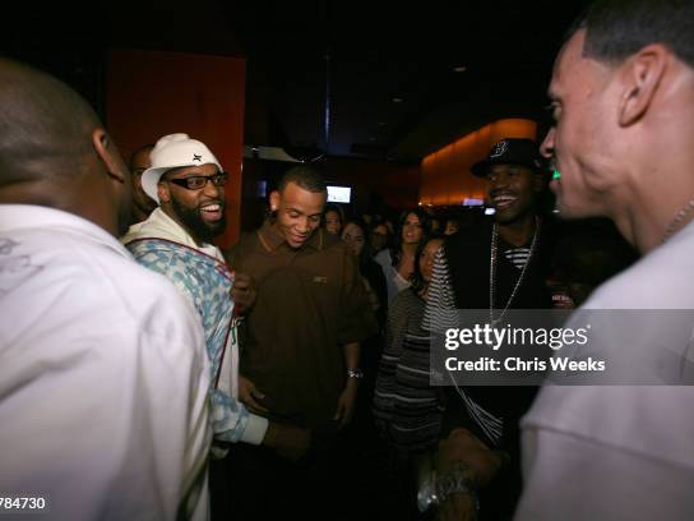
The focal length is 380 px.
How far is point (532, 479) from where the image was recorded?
1.55 feet

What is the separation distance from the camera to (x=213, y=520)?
6.72 feet

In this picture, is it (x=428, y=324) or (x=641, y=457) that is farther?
(x=428, y=324)

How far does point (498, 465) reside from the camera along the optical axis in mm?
1438

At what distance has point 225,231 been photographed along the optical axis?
167 inches

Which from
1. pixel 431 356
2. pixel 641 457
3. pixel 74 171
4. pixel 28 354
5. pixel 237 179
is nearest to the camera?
pixel 641 457

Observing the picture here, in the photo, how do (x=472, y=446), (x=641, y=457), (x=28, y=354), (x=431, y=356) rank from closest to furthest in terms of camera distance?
(x=641, y=457), (x=28, y=354), (x=472, y=446), (x=431, y=356)

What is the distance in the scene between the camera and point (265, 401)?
2367 mm

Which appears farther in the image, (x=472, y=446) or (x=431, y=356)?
(x=431, y=356)

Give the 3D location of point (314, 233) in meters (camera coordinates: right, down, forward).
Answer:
(-0.23, -0.20, 2.79)

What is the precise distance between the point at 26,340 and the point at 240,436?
1.07 metres

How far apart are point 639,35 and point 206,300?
1.65 metres

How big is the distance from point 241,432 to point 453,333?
105 cm

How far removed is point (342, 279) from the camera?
269cm

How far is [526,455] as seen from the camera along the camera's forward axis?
0.51 meters

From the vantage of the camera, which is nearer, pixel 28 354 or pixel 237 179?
pixel 28 354

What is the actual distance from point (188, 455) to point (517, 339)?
1.55 m

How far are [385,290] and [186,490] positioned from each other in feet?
11.7

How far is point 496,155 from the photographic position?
2205 mm

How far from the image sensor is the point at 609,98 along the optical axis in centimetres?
64

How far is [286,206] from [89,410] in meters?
2.13

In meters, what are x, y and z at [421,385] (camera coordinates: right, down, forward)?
(0.44, 0.72, 2.19)

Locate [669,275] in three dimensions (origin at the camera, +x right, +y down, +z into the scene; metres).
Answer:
(0.39, 0.02, 0.44)
